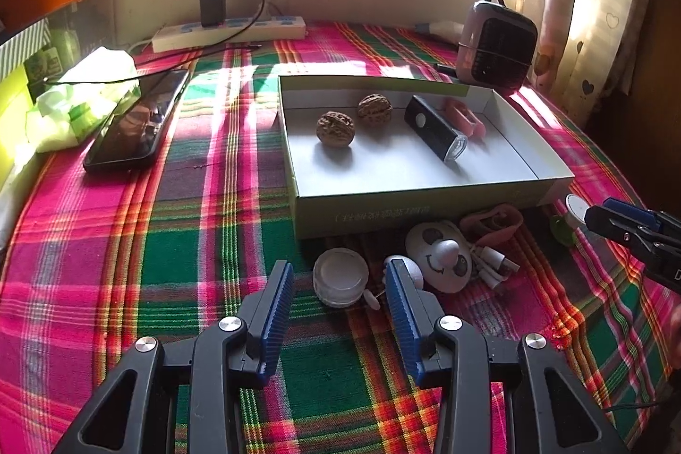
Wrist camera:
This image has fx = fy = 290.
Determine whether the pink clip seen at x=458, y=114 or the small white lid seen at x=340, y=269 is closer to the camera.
Pretty sure it's the small white lid.
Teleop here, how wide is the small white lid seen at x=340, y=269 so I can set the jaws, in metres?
Best guess: 0.027 metres.
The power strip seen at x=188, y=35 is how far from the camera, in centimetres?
Its depth is about 36.4 centimetres.
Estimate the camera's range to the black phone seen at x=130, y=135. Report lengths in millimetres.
I'd estimate 211 millimetres.
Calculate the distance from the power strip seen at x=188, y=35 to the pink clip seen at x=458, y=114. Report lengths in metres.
They're about 0.405 metres apart.
